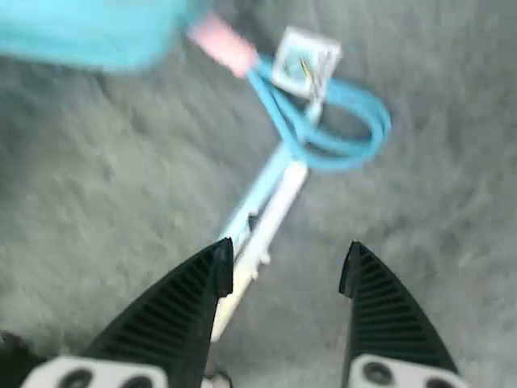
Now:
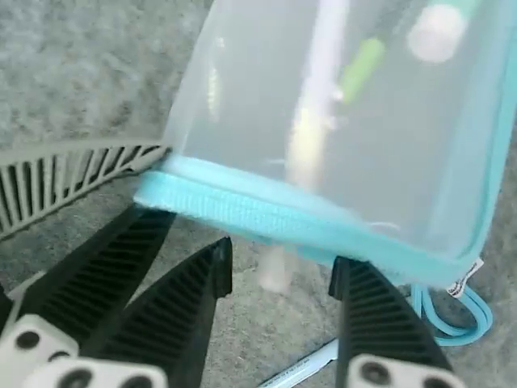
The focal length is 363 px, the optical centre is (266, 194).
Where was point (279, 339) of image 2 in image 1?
[192, 208]
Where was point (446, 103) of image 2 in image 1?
out of view
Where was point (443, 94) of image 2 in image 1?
out of view
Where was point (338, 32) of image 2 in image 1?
out of view
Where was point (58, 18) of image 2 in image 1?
out of view
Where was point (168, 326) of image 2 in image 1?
on the gripper
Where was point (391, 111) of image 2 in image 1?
out of view
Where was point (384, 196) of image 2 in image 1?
out of view
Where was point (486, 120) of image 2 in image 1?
out of view
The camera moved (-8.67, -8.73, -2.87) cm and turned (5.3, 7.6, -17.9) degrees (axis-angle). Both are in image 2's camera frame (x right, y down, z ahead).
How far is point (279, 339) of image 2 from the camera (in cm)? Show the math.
In image 1: (192, 208)
Lens distortion: small
Corrected for the turn = (192, 208) rotated by (-5.3, -7.6, 17.9) degrees = (134, 210)
Shift in x = 134 − 279 = -145 px
Pixels from centre = 134 − 266 = -132 px
Depth = (focal length × move right − pixels from centre × move ahead) ÷ shift = (363 × (-8.67) − (-132) × (-2.87)) ÷ (-145) = (-3147.21 − 378.84) ÷ (-145) = -3526.05 ÷ (-145) = 24.3 cm
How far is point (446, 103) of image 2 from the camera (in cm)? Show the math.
In image 1: out of view, so can't triangulate
Depth by eye ≈ 18.9 cm
